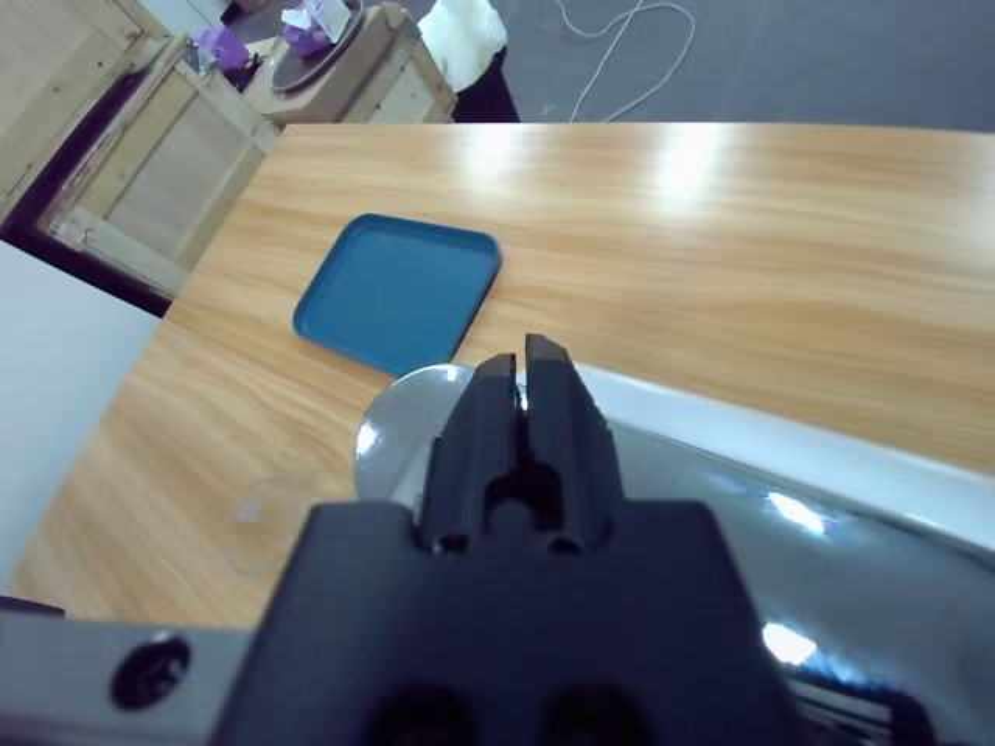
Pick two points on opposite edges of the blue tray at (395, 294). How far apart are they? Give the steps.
True span: about 16.0 cm
Edges: (361, 360), (429, 224)
Span in the image = sqrt((429 - 361)^2 + (360 - 224)^2) = 152 px
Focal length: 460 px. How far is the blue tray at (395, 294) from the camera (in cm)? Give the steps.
Distance = focal length * true span / span in the image = 460 * 16.0 / 152 = 48.4 cm
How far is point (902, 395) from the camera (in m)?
0.274
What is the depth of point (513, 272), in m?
0.425
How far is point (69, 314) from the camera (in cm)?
66.1
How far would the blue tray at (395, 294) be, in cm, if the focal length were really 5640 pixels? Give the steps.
Distance = focal length * true span / span in the image = 5640 * 16.0 / 152 = 593.7 cm
